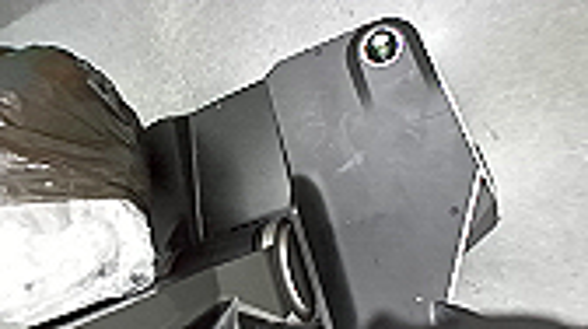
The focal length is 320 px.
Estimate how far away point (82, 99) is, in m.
0.342
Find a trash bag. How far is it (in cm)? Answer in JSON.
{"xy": [75, 250], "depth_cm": 30.7}
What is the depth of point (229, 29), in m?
0.854
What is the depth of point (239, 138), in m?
0.555
